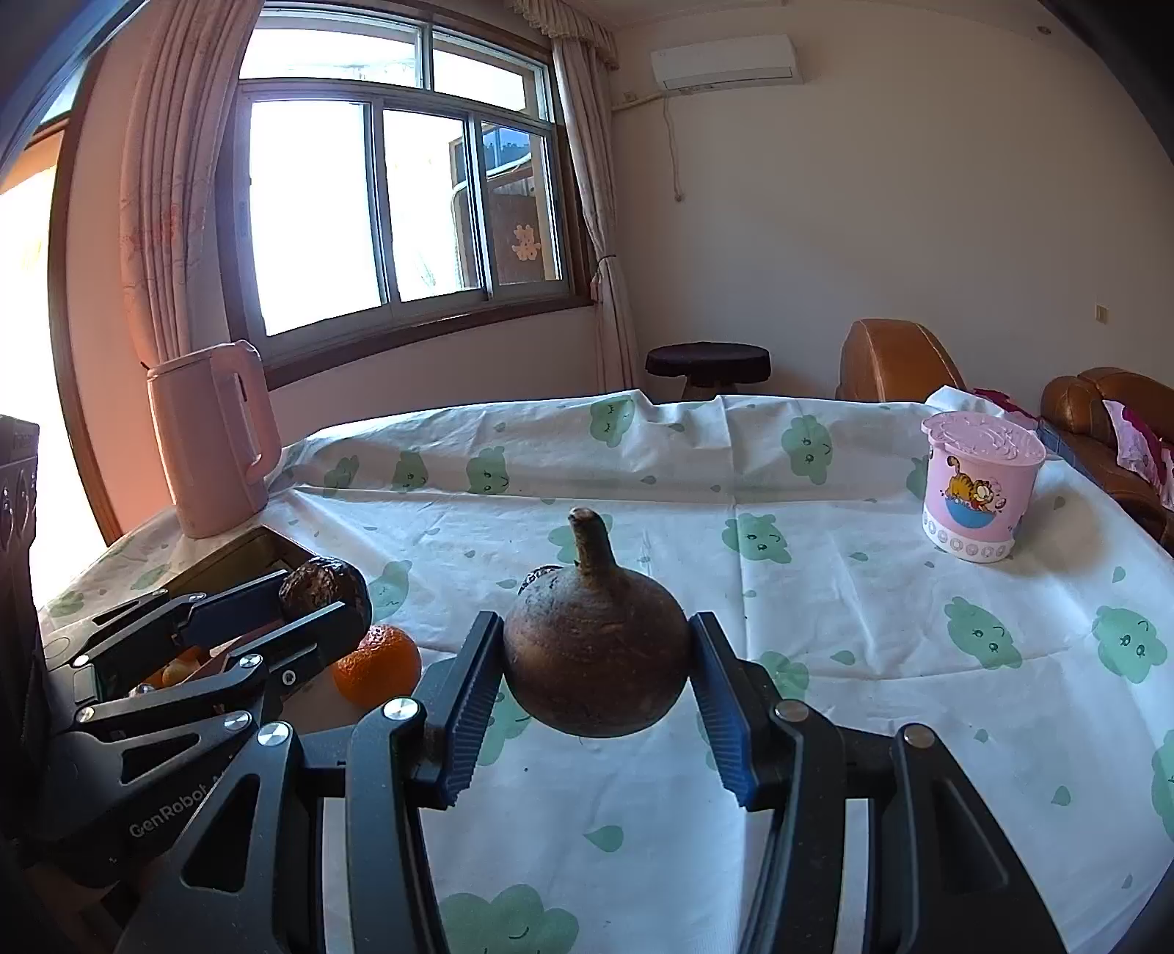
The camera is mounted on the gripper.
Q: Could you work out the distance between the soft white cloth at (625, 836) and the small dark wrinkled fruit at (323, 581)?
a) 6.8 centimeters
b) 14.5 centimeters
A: b
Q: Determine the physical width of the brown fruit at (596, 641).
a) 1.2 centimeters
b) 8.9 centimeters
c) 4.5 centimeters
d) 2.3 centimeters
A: c
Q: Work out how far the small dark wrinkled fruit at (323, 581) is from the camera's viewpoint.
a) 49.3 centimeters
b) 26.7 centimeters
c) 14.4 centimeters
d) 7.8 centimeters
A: c
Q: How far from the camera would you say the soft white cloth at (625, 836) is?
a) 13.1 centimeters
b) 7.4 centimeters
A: a
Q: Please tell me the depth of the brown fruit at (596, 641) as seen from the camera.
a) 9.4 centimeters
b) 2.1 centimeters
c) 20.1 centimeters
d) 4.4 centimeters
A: a
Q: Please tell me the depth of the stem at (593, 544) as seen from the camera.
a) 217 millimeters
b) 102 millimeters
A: b
